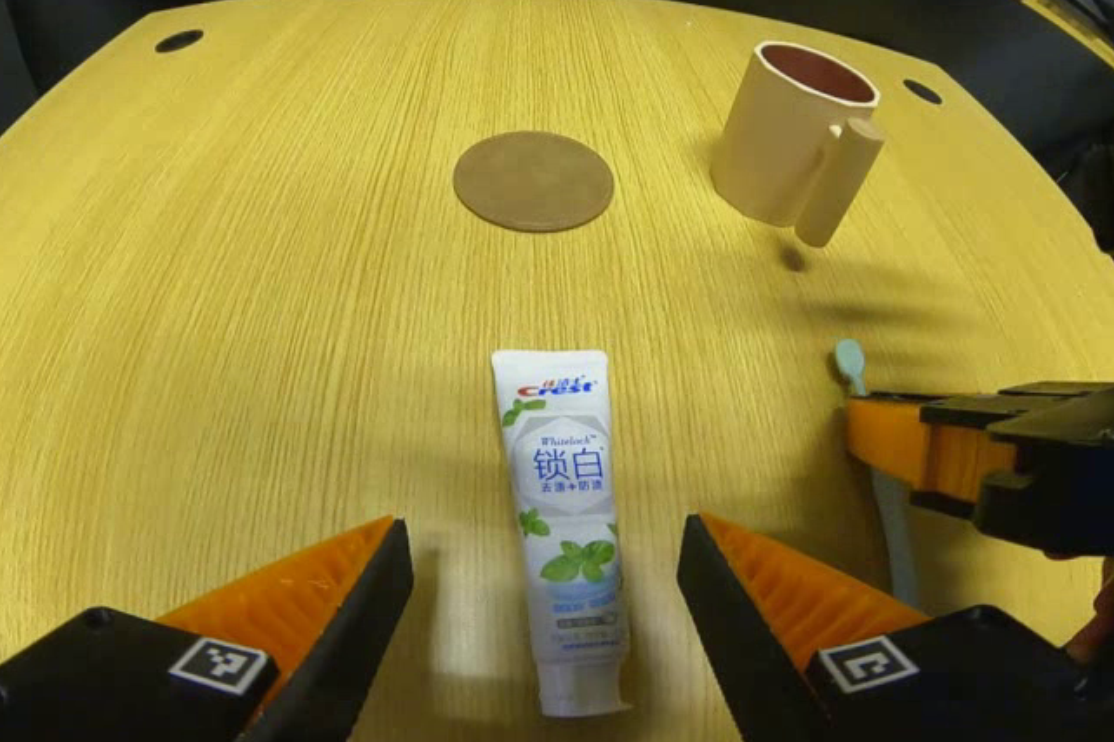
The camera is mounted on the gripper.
Query: Given a maximum jaw aperture of 60 mm, is the round coaster at (532, 178) too wide to be grasped between the jaws?
A) Yes
B) No
Result: A
Query: Image-space vertical direction needed to move the beige cup onto the white toothpaste tube: up or down?
A) down
B) up
Result: A
Query: Relative to the photo, should the round coaster at (532, 178) be pushed down or up so it arrives at the white toothpaste tube?
A) up
B) down
Result: B
Query: Must the beige cup go left or right to be in the horizontal centre of the picture?
A) right
B) left
Result: B
Query: In the picture, would the round coaster at (532, 178) be moved right or left to get to the beige cup?
A) left
B) right
Result: B
Query: Keeping the beige cup where it is, which way must the white toothpaste tube be moved to reach it, right or left?
A) right
B) left
Result: A
Query: With the round coaster at (532, 178) as the destination, does the white toothpaste tube travel closer to the camera or farther from the camera?
A) farther
B) closer
Result: A
